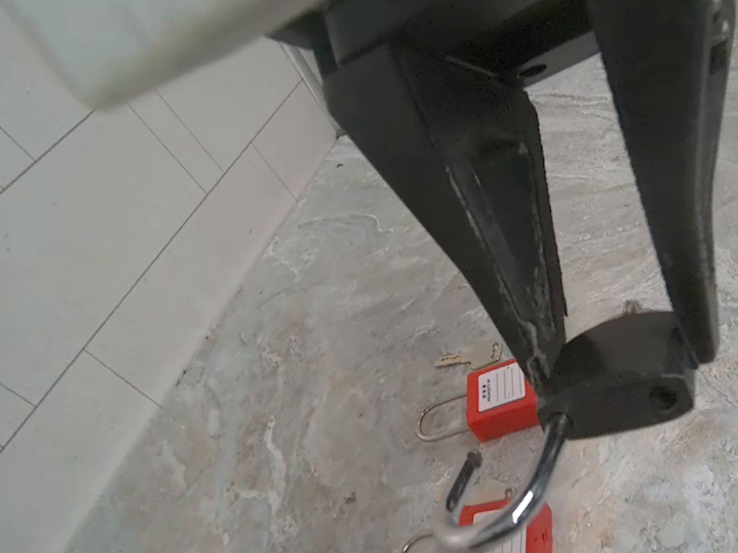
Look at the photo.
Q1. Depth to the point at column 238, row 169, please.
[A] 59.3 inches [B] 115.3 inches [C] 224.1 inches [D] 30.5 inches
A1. D

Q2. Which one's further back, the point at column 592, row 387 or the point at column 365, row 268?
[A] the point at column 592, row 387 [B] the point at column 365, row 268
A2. B

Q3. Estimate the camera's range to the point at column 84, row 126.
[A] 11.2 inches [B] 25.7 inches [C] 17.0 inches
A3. B

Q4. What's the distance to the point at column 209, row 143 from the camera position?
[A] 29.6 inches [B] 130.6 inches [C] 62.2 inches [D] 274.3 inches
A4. A

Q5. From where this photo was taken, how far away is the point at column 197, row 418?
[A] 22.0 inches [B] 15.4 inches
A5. A

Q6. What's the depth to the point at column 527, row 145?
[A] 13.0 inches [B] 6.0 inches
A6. B

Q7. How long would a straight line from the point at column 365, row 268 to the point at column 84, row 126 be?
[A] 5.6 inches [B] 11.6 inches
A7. B

